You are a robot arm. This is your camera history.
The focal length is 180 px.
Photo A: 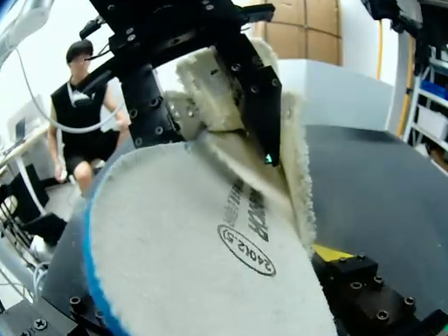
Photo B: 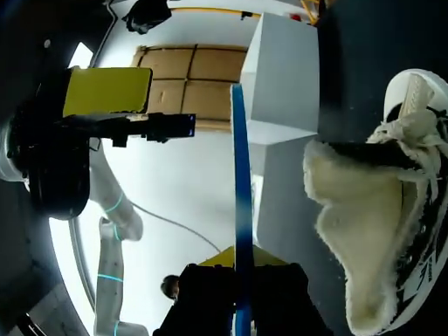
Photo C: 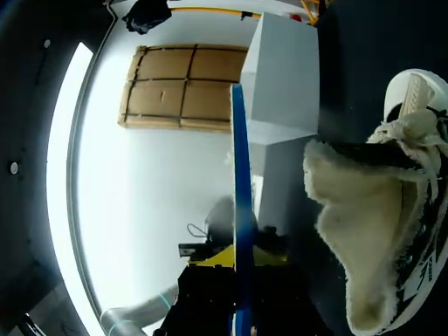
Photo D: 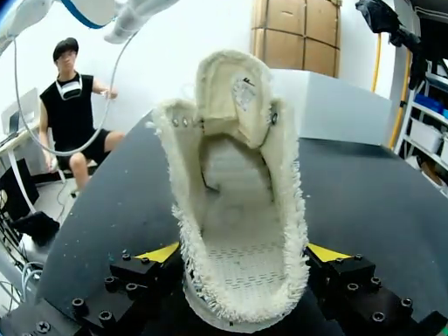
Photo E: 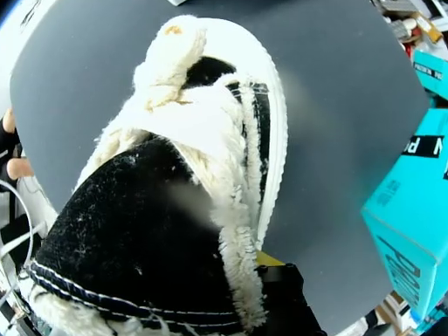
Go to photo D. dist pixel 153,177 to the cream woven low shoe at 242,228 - 5.5 inches
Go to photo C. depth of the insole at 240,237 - 3.2 inches
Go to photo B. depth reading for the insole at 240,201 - 3.4 inches
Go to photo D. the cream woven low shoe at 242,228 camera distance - 5.3 inches
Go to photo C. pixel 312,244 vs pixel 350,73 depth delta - 2.8 inches
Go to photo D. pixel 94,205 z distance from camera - 6.7 inches
